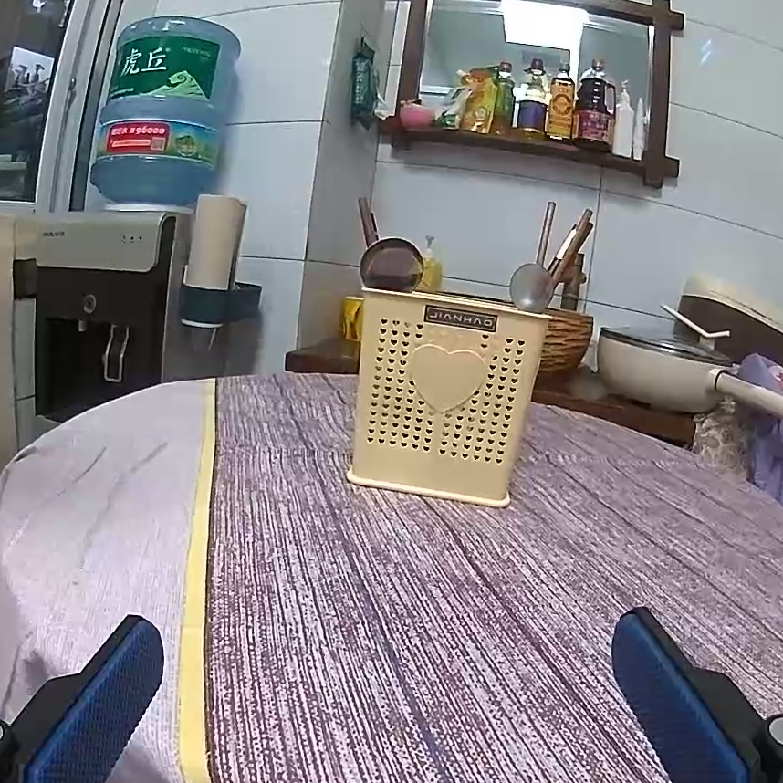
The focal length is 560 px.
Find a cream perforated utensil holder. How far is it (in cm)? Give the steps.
Location: (449, 369)
Endpoints: (359, 382), (526, 409)
Size in pixels = sqrt((526 - 359)^2 + (409 - 382)^2) = 169 px
True size: about 12.8 cm
Distance from the camera = focal length * true size / size in pixels = 560 * 12.8 / 169 = 42.4 cm
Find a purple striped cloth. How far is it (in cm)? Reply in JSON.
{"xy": [429, 756], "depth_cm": 19.0}
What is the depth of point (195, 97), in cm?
83.3
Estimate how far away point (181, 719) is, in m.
0.19
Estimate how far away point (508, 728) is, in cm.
20.8
